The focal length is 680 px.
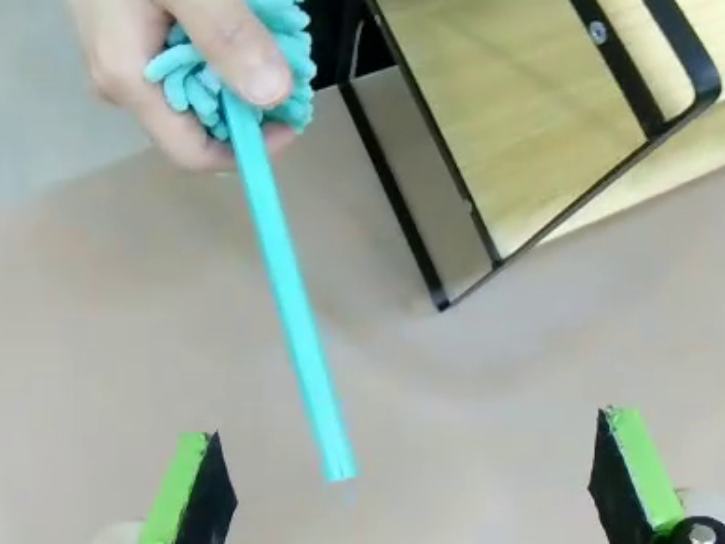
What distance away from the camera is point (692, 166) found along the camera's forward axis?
382 mm

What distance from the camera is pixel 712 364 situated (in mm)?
524

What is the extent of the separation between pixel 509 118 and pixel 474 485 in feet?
0.896

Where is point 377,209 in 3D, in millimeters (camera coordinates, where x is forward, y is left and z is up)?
(528, -12, 49)

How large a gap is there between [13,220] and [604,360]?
491 millimetres

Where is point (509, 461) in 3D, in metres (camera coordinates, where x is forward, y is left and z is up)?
(0.495, -0.112, -0.145)

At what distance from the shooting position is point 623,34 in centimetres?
18.9

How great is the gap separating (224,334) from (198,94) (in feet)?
0.985

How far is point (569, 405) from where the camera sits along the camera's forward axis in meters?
0.508

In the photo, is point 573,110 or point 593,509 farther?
point 593,509

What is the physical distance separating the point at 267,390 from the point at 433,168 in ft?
0.717

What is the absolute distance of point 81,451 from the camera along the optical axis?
1.534 feet

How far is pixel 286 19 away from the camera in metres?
0.228

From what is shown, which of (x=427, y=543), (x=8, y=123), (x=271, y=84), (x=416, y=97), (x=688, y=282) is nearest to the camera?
(x=271, y=84)

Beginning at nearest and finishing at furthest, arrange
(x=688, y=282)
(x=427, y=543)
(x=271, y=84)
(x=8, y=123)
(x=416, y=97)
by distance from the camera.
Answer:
1. (x=271, y=84)
2. (x=416, y=97)
3. (x=427, y=543)
4. (x=688, y=282)
5. (x=8, y=123)

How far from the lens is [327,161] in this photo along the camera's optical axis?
53.4 cm

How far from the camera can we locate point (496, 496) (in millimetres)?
488

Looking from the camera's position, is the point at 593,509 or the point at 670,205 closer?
the point at 593,509

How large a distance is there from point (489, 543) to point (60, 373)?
1.145 ft

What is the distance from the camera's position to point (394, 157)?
0.540 m

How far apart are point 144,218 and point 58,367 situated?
13.4 cm

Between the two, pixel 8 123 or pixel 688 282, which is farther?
pixel 8 123

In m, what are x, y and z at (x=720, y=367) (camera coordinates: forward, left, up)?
(0.524, -0.307, -0.086)
